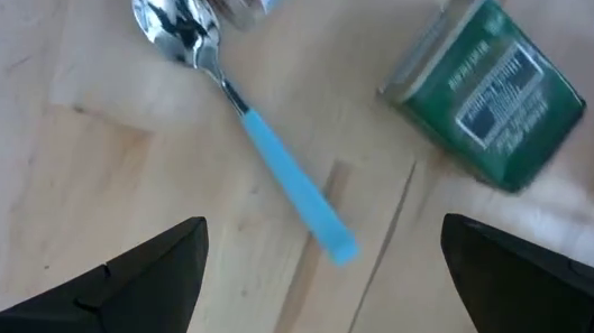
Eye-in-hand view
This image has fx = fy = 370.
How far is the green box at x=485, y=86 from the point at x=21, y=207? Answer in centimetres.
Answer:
About 21.2 centimetres
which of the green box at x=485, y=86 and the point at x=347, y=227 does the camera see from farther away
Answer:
The point at x=347, y=227
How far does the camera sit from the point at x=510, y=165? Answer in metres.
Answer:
About 0.172 metres
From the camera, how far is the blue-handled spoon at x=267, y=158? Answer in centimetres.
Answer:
About 17.3 centimetres
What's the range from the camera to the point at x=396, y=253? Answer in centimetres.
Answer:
About 20.5 centimetres
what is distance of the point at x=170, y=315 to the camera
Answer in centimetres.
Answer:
About 8.2 centimetres
